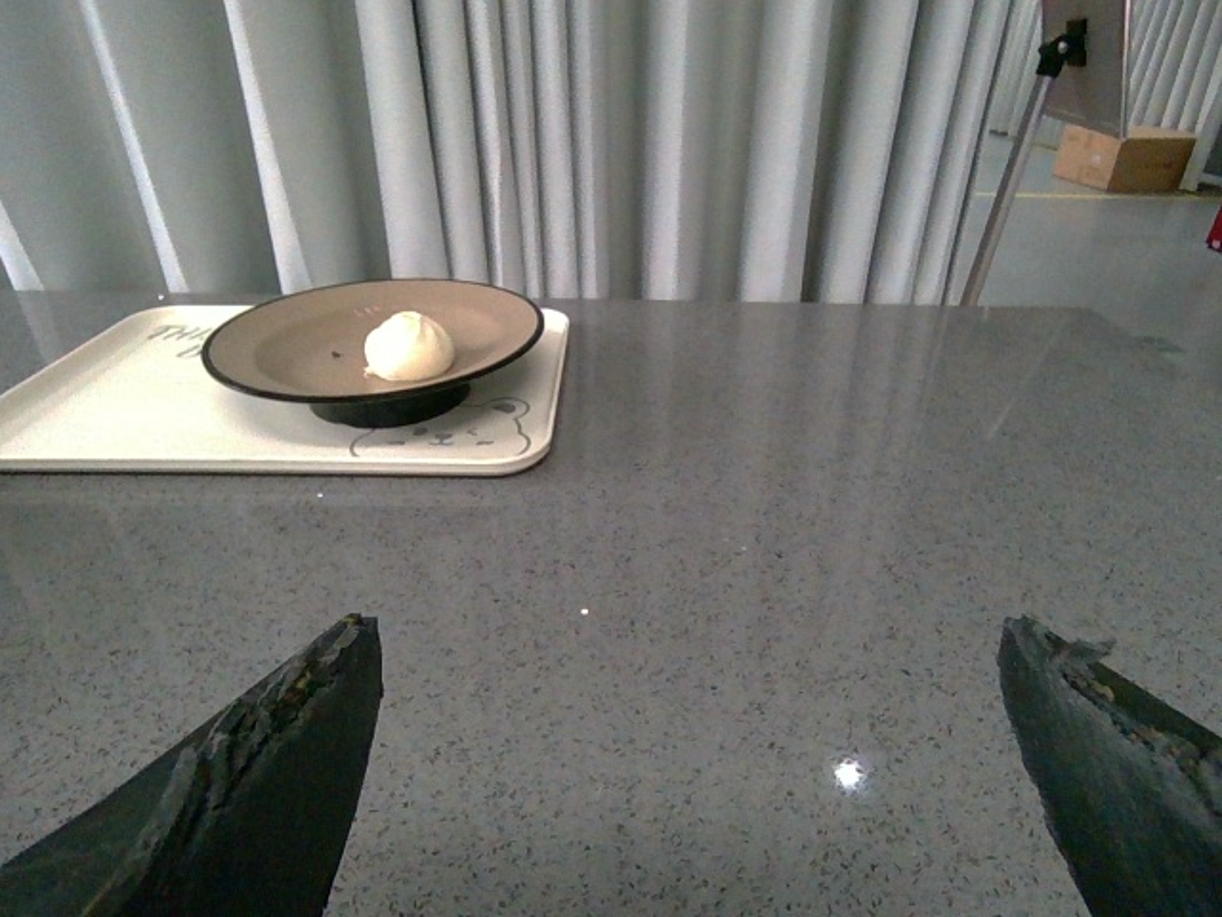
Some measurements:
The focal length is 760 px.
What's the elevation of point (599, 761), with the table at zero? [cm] 0.0
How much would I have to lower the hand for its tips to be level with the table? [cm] 16.3
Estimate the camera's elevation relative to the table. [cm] 23.3
